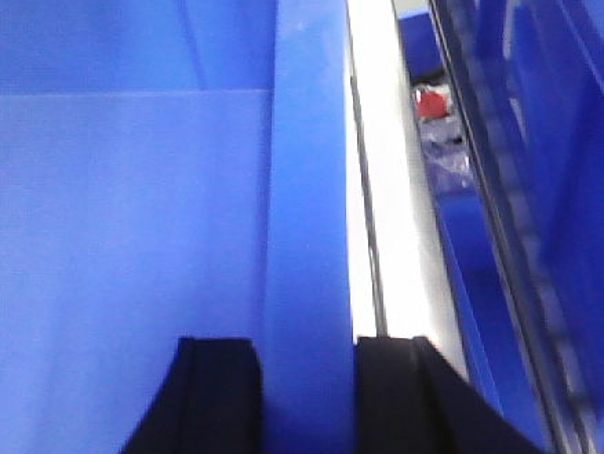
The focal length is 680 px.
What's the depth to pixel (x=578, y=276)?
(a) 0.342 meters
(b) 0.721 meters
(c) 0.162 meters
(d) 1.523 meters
(a) 0.342 meters
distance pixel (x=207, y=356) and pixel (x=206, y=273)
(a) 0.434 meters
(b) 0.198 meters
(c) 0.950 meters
(b) 0.198 meters
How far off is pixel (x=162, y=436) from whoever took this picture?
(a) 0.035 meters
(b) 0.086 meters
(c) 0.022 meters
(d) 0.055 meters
(b) 0.086 meters
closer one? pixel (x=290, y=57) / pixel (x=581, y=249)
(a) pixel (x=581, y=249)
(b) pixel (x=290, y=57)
(b) pixel (x=290, y=57)
